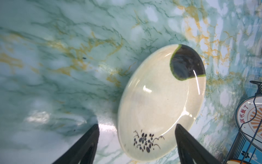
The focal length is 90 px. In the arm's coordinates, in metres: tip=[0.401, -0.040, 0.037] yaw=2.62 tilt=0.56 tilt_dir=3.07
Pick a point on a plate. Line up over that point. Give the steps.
Plate: pixel (156, 102)
Spot straight below the gripper: (128, 119)
Error right in the image ≈ 0.045 m
Error up in the image ≈ 0.008 m
Image right, in the arm's axes = (cos(yaw), sin(yaw)) = (cos(2.62), sin(2.62)) = (-0.867, 0.498)
Image up, in the arm's axes = (-sin(yaw), cos(yaw)) = (-0.498, -0.867)
Move = error right × image right + error up × image up = 0.045 × (-0.867, 0.498) + 0.008 × (-0.498, -0.867) = (-0.043, 0.015) m
New position = tip + move = (0.401, -0.040) + (-0.043, 0.015) = (0.358, -0.025) m
Distance to move = √((-0.043)² + 0.015²) = 0.046 m
Lined up before moving (within 0.02 m)? 0.046 ≥ 0.02, so no
